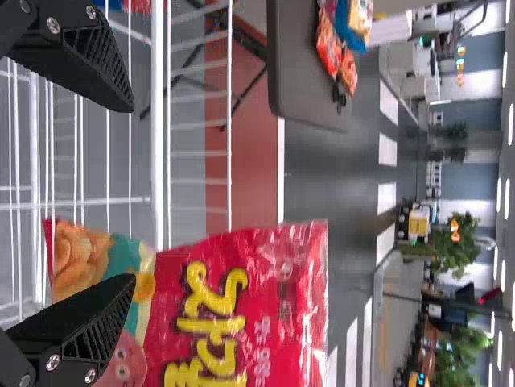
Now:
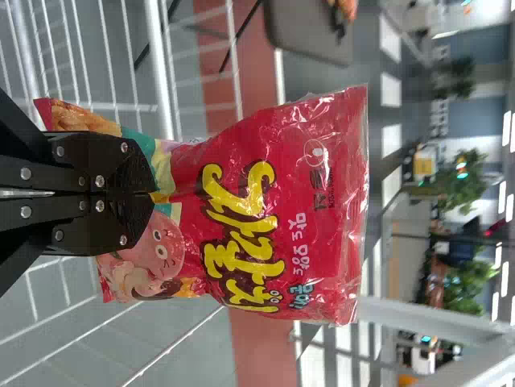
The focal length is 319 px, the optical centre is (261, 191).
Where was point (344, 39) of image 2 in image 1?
[344, 109]
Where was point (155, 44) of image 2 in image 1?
[155, 141]
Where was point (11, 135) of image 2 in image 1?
moved
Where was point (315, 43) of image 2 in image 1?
[316, 113]
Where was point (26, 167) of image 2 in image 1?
out of view
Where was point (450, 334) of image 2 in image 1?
out of view
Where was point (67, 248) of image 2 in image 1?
on the gripper
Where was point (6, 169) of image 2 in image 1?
out of view
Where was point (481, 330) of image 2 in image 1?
out of view
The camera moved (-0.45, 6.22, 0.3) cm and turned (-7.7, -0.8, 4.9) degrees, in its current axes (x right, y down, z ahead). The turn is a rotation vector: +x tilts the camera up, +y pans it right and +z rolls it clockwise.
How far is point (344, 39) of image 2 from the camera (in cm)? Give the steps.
In image 1: (344, 109)
Lens distortion: small
With the camera's turn undone = (344, 109) rotated by (7.7, 0.8, -4.9) degrees = (343, 54)
Disparity in y = 54 - 39 = 15 px
Pixels from centre = 54 - 191 = -137 px
Depth = (focal length * move down - pixels from centre * move ahead) / disparity = (319 * 6.22 - (-137) * 0.3) / 15 = (1984.18 - (-41.1)) / 15 = 2025.28 / 15 = 135.0 cm
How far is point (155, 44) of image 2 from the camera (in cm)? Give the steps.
In image 1: (155, 141)
Lens distortion: small
With the camera's turn undone = (155, 141) rotated by (7.7, 0.8, -4.9) degrees = (151, 106)
Disparity in y = 106 - 44 = 62 px
Pixels from centre = 106 - 191 = -85 px
Depth = (focal length * move down - pixels from centre * move ahead) / disparity = (319 * 6.22 - (-85) * 0.3) / 62 = (1984.18 - (-25.5)) / 62 = 2009.68 / 62 = 32.4 cm
